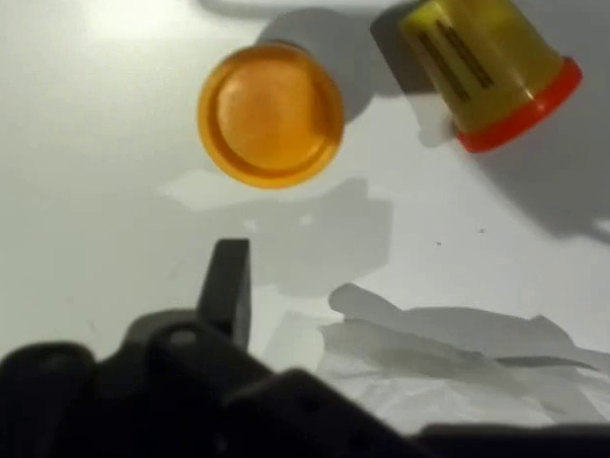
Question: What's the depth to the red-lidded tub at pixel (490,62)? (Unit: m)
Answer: 0.252 meters.

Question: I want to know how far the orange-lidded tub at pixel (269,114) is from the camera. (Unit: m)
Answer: 0.248 meters.

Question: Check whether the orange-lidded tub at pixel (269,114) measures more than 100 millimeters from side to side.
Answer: No.

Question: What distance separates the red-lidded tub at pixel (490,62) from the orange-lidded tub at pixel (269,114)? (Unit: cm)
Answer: 7.9 centimeters.

